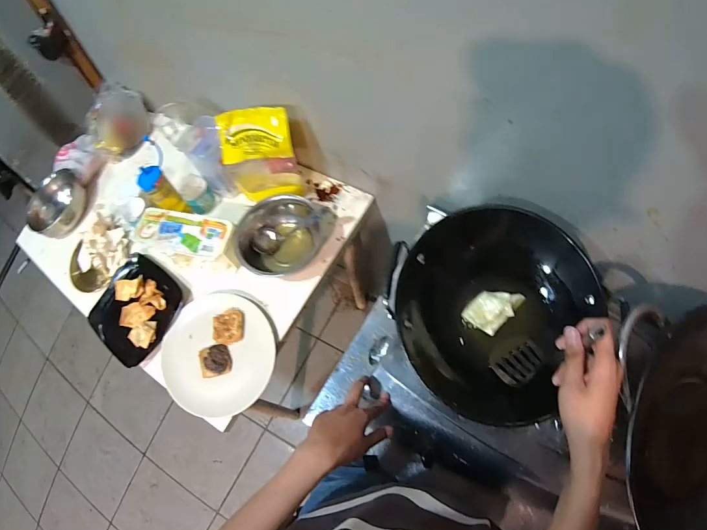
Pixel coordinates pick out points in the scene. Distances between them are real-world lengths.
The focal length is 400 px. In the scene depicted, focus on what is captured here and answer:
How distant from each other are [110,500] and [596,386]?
5.900 ft

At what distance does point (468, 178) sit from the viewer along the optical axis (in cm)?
66.7

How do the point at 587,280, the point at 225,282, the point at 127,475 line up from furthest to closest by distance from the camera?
the point at 127,475
the point at 225,282
the point at 587,280

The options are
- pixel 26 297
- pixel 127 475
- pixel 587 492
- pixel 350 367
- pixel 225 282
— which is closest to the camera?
pixel 587 492

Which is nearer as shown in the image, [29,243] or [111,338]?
[111,338]

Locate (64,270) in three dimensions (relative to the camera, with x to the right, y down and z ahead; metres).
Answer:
(-0.799, -0.004, 0.904)

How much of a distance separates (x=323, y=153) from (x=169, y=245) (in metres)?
0.388

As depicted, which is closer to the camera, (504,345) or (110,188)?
(504,345)

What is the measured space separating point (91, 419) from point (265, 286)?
1300 mm

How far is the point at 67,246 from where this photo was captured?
91.3 centimetres

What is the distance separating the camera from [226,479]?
1318mm

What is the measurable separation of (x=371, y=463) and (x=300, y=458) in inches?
7.87

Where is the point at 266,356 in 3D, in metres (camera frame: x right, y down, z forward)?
(-0.169, 0.177, 0.754)

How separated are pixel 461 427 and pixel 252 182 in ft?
2.076

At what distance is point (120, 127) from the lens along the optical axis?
3.252 feet

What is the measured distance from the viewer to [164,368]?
29.36 inches

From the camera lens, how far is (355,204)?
892 millimetres

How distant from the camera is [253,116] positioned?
726 millimetres

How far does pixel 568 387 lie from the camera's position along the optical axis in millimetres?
334

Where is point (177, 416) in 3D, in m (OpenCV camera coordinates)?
(-0.716, 0.605, 1.433)

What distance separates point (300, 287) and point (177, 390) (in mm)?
332

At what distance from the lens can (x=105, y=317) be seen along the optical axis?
806 mm
